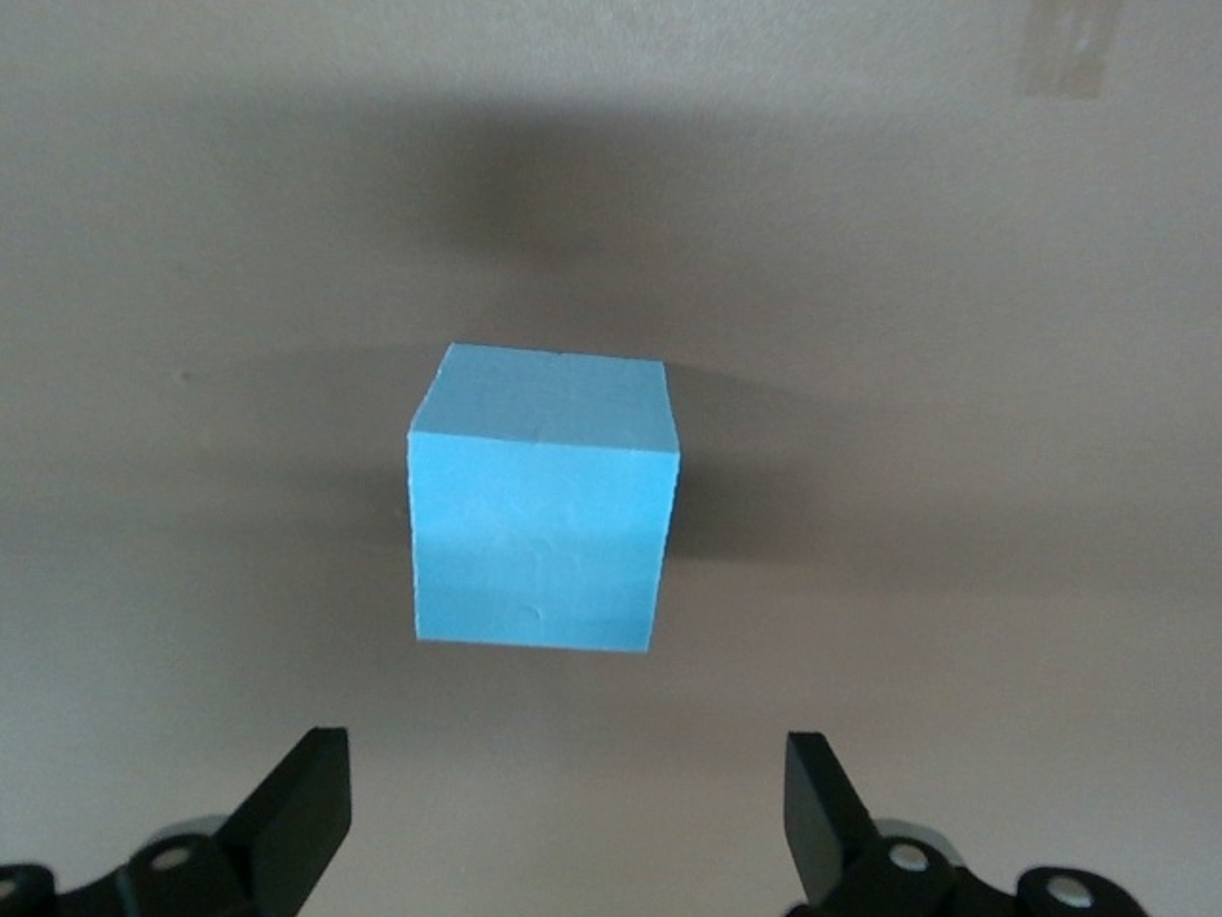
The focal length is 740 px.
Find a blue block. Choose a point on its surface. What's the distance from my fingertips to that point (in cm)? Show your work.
Where the fingertips would meet: pixel (570, 746), depth ≈ 16.4 cm
Blue block: pixel (541, 453), depth ≈ 17.0 cm
Forward = object depth - fingertip depth = 17.0 - 16.4 = 0.6 cm
Right of the fingertips ≈ -0.7 cm
Down from the fingertips ≈ -6.5 cm
Straight-line distance = √(forward² + right² + down²) = √(0.6² + (-0.7)² + (-6.5)²) = 6.6 cm
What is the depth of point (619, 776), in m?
0.314
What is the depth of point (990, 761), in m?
0.315
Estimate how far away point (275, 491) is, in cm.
24.5
